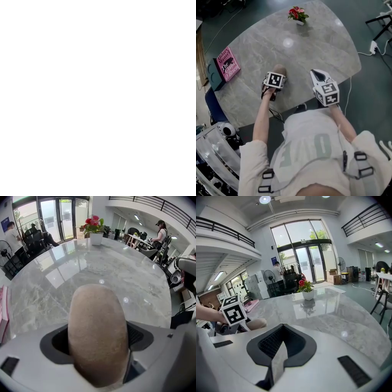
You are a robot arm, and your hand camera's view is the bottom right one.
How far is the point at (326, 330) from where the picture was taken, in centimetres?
~19 centimetres
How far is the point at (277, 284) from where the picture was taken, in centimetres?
~293 centimetres
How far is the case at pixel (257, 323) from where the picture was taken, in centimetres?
~22 centimetres
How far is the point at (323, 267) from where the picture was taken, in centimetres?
~339 centimetres
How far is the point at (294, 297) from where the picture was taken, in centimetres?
~53 centimetres
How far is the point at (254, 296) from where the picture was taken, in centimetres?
~308 centimetres
